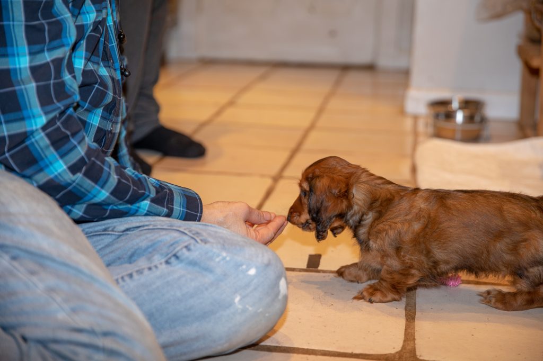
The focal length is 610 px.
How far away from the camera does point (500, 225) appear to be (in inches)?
63.3

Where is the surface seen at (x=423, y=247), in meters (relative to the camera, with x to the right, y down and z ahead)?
(0.41, 0.18, 1.65)

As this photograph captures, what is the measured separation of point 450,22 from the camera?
3.80m

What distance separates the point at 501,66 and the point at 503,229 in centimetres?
253

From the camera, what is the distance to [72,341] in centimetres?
109

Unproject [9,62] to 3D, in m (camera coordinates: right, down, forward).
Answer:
(-0.50, -0.23, 1.17)

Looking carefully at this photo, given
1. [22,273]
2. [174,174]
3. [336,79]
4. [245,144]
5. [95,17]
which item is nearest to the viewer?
[22,273]

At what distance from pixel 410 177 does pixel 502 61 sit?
5.17 feet

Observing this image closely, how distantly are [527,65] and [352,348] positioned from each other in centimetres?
261

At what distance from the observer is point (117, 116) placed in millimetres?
1531

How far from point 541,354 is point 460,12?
108 inches

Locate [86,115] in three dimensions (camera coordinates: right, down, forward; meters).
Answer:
(-0.43, -0.15, 1.43)

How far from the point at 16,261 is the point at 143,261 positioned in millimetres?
272

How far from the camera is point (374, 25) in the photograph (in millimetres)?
5379

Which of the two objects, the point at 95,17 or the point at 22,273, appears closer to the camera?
the point at 22,273

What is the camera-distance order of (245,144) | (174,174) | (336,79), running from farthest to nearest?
(336,79) → (245,144) → (174,174)

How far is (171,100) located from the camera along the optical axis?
4.21m

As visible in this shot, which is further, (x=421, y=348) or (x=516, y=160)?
(x=516, y=160)

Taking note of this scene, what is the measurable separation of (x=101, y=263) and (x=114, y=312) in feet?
0.40

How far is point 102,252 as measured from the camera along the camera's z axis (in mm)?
1369

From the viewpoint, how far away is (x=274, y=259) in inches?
54.1

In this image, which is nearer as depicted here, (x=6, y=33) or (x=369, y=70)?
(x=6, y=33)

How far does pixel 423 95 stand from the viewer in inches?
155
